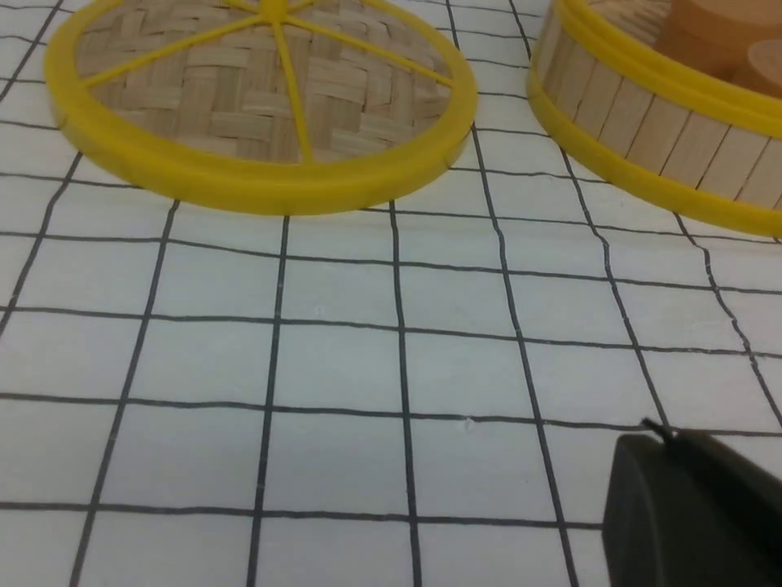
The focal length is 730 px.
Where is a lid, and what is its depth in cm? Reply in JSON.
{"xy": [258, 106], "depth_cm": 35.5}
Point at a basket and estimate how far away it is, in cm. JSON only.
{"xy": [698, 155], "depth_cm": 36.0}
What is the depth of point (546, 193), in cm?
38.0
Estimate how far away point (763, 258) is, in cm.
36.7
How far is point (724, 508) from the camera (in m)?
0.09
